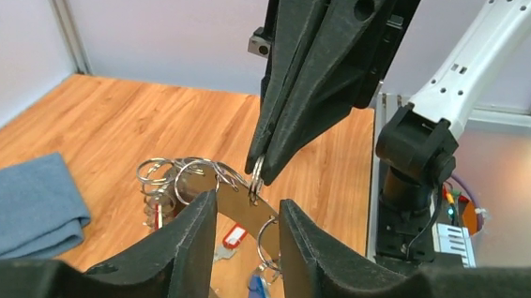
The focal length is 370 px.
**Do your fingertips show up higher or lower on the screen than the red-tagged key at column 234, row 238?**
Higher

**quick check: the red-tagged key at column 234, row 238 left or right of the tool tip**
Left

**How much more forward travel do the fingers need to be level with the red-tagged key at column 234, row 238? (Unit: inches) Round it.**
6 in

